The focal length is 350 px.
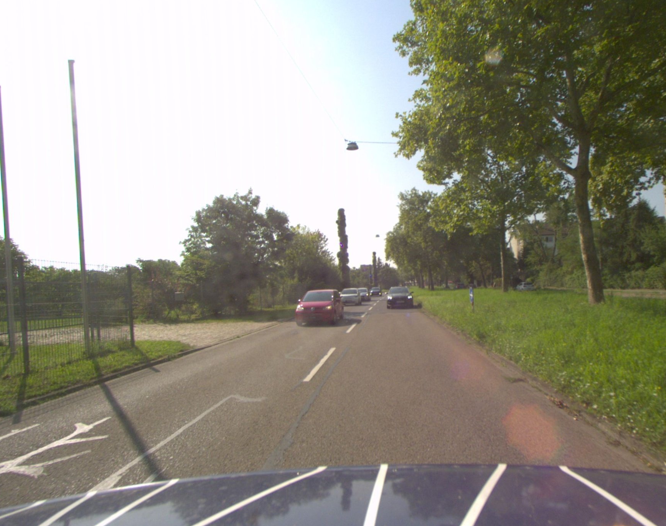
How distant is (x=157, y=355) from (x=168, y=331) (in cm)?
678

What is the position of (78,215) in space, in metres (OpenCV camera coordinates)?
(-5.68, -1.04, 9.04)

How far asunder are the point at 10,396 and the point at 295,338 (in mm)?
6770

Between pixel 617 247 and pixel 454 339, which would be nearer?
pixel 454 339

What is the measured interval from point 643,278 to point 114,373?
42871 millimetres

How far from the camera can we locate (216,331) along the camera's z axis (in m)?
14.7

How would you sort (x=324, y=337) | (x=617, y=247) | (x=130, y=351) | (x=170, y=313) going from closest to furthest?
(x=130, y=351) → (x=324, y=337) → (x=170, y=313) → (x=617, y=247)

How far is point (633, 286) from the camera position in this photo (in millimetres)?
32622

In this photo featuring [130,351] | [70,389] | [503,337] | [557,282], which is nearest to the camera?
[70,389]

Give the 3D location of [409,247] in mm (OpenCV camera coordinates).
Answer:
(13169, -2612, 57859)

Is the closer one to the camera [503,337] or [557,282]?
[503,337]

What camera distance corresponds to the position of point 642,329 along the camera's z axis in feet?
18.0

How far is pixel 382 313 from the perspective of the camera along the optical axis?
823 inches

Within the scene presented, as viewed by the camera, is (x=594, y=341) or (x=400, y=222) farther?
(x=400, y=222)

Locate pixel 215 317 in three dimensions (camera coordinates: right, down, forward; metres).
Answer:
(-6.99, 3.39, 22.46)

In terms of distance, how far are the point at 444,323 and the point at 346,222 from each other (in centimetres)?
3323

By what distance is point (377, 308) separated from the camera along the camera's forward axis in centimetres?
2468

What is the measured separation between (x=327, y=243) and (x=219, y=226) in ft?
132

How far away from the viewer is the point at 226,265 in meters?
23.4

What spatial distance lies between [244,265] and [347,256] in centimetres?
2327

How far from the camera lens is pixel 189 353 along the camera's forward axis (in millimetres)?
9486

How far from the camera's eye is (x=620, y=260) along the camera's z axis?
112ft

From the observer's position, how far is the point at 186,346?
36.0 feet
